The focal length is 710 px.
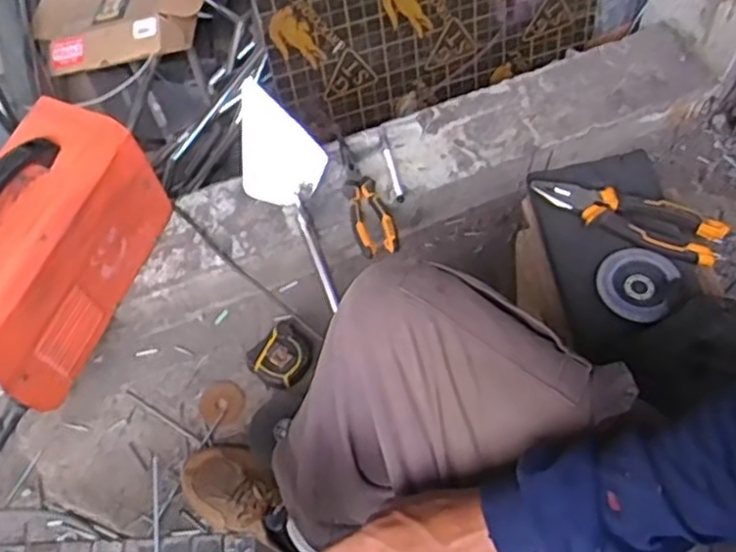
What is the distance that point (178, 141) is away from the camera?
4.382ft

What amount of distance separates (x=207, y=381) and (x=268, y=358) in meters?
0.107

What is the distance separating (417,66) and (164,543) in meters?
0.839

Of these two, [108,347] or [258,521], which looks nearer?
[258,521]

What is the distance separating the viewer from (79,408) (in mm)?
1020

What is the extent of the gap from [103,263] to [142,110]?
70.6 cm

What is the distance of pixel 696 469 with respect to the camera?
1.378 feet

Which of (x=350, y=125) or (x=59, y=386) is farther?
(x=350, y=125)

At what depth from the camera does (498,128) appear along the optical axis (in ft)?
3.581

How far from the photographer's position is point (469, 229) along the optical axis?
43.62 inches

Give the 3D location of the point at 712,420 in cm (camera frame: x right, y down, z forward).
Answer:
(21.0, 8.8, 43.2)

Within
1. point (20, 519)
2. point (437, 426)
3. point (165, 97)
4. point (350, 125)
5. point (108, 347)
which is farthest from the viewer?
point (165, 97)

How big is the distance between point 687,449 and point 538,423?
11.1 centimetres

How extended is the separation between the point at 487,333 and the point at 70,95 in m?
1.211

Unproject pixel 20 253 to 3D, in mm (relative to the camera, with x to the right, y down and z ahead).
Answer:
(-385, -24, 797)

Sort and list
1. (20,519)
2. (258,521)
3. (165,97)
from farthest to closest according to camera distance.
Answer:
(165,97)
(20,519)
(258,521)

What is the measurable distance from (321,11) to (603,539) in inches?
32.59

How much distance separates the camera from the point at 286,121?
1.005 metres

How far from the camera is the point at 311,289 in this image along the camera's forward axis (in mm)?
1024

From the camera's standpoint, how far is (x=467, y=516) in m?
0.444

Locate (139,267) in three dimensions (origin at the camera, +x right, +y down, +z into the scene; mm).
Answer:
(-319, -12, 1003)

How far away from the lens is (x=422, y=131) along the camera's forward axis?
3.572 ft

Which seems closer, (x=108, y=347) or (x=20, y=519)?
(x=20, y=519)
